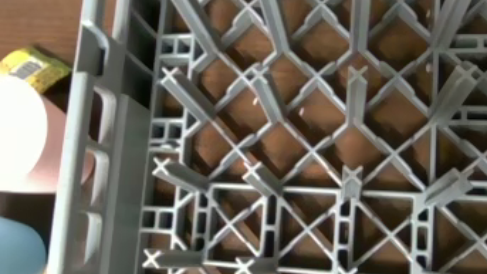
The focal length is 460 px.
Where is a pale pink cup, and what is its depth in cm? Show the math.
Position in the image: (3, 142)
Endpoints: (1, 190), (6, 75)
Span in pixels = √((6 - 1)² + (190 - 75)²) = 115 px
Actual span ≈ 7.6 cm
Distance from the camera = focal length · actual span / span in pixels = 460 · 7.6 / 115 = 30.4 cm
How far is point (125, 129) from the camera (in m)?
0.315
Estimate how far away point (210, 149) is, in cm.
34.6
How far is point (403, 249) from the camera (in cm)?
29.9
